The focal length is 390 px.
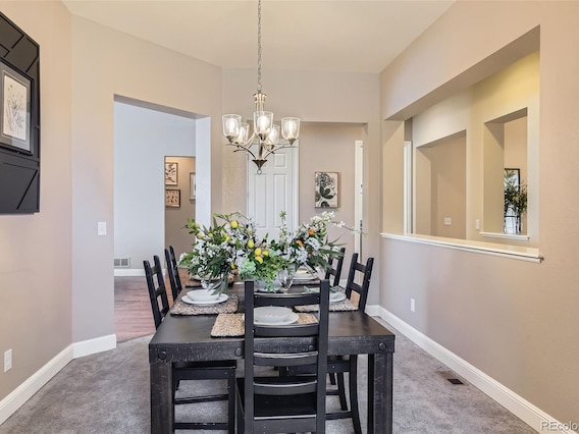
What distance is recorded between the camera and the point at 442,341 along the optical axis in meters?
3.31

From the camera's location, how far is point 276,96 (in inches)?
180

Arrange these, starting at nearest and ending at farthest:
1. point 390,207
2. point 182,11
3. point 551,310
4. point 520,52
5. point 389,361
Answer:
1. point 389,361
2. point 551,310
3. point 520,52
4. point 182,11
5. point 390,207

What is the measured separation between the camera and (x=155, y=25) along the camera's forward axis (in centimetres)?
348

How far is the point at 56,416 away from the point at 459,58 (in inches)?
148

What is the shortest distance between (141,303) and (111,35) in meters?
3.41

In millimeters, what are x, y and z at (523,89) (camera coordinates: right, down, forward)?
(2293, -1256, 3882)

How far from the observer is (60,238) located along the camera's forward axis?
311cm

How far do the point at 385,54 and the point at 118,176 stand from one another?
5.47 metres

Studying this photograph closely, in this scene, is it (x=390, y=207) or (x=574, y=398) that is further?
(x=390, y=207)

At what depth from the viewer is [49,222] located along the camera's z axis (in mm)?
2922

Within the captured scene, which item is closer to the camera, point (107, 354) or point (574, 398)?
point (574, 398)

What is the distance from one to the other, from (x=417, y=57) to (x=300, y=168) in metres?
2.59

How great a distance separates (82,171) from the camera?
3.35 metres

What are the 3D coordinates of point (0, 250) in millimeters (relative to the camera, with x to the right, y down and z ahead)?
(-1733, 198, 2297)

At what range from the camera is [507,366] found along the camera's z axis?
2.54 meters

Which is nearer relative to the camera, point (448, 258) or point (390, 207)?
point (448, 258)

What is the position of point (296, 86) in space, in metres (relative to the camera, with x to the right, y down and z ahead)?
(0.08, -1.55, 4.60)

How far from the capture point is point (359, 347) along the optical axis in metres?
1.71

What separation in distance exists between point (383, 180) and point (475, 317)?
210 centimetres

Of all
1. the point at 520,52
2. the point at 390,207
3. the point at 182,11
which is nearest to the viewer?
the point at 520,52

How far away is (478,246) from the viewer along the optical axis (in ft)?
9.57

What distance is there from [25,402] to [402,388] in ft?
8.31
